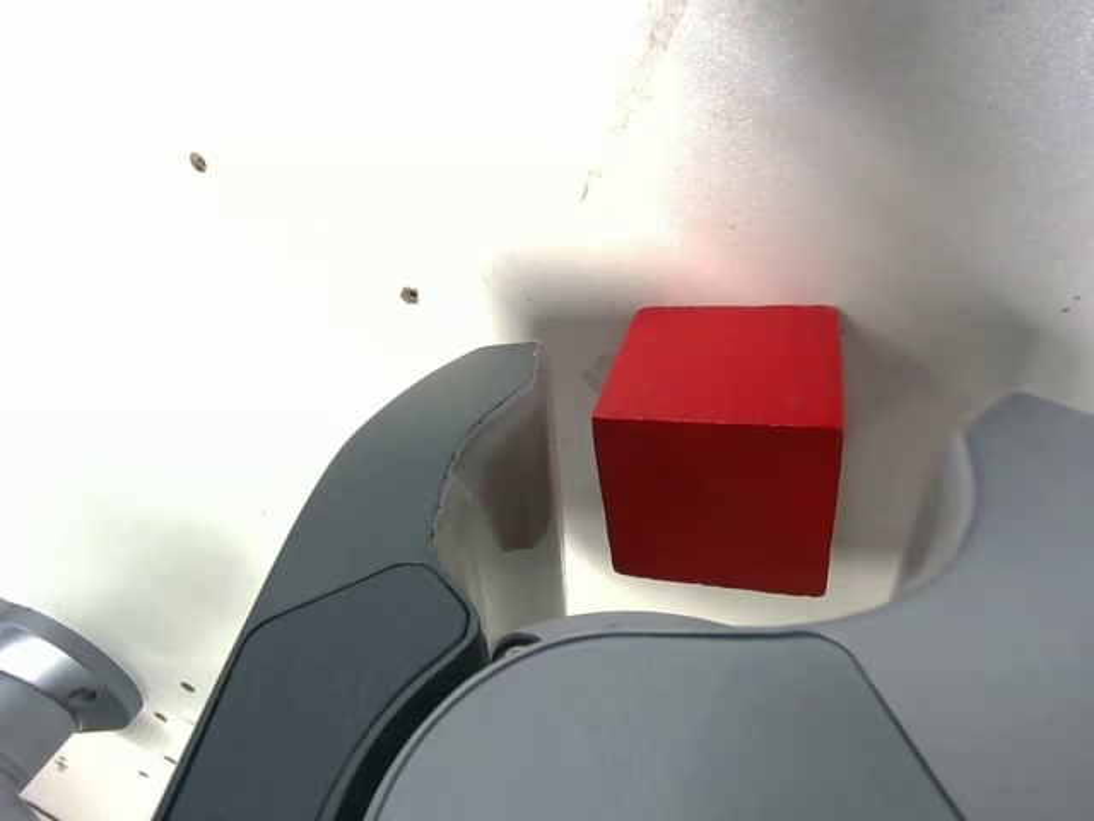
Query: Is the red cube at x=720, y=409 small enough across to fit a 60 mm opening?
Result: yes
